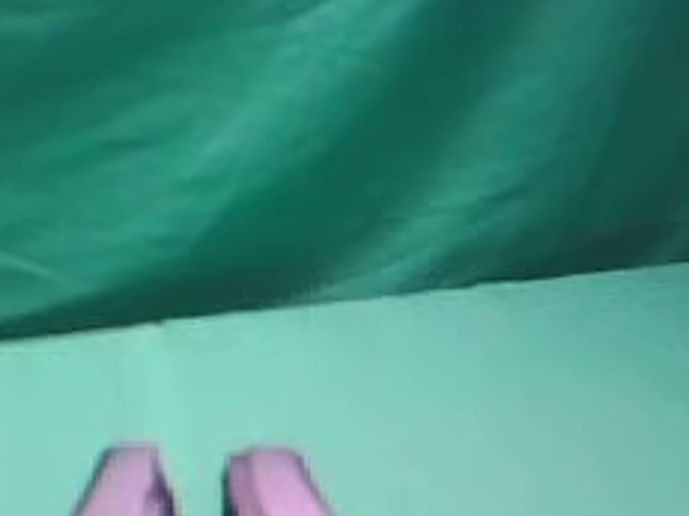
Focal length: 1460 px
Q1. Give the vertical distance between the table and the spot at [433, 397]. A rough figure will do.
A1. ~0 mm

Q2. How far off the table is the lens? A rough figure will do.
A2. ~317 mm

